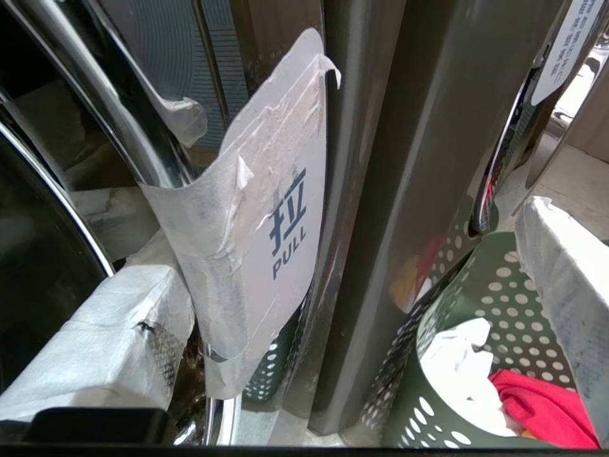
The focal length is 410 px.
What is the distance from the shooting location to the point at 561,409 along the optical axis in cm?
48.6

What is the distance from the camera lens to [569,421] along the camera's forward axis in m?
0.476

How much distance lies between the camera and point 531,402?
1.633ft

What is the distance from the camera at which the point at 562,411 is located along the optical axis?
0.485 m

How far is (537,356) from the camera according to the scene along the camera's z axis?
1.703 ft

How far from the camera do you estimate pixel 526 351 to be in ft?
1.718

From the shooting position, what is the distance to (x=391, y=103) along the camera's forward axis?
0.697 ft
